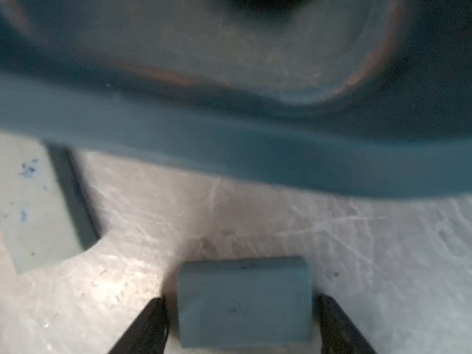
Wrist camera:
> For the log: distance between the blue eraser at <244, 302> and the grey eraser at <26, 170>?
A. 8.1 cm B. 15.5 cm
A
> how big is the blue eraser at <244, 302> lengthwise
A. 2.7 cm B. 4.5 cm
B
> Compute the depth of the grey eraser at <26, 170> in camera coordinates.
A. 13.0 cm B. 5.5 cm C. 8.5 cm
C
